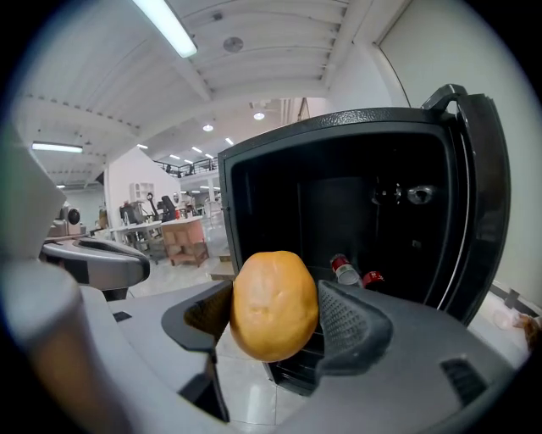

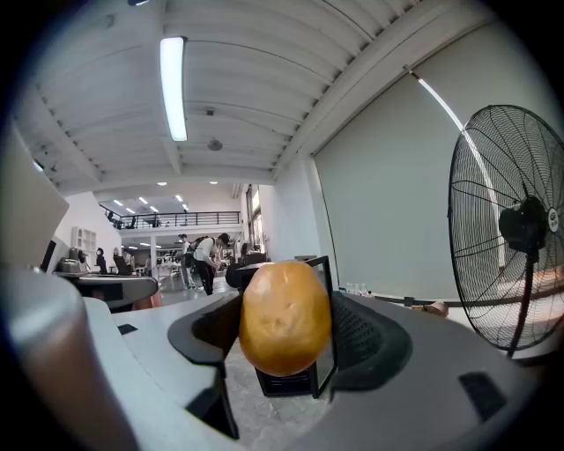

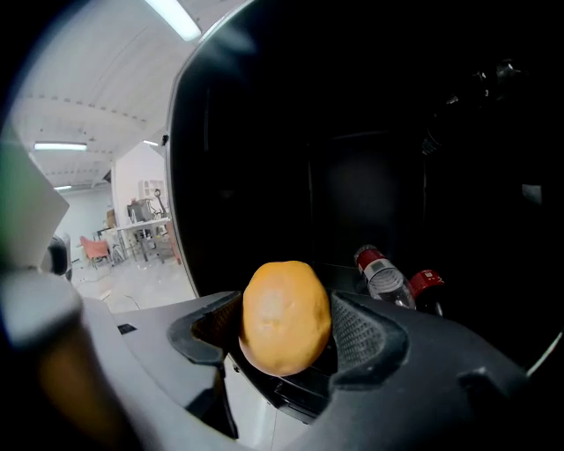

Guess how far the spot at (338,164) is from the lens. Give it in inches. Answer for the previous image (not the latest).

That's 68.3 inches.

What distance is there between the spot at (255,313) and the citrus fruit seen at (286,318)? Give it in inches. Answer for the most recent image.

~0.8 inches

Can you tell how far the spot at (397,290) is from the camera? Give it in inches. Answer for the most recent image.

6.7 inches from the camera.

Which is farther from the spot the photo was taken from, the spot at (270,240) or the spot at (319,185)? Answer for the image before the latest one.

The more distant is the spot at (270,240).

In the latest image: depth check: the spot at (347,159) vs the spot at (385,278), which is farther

I'd go with the spot at (347,159).

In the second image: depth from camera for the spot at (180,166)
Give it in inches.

82.7 inches, roughly.

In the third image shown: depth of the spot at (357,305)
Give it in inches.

The spot at (357,305) sits about 2.5 inches away.

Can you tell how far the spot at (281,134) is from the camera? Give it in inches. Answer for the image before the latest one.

Estimated at 81.7 inches.

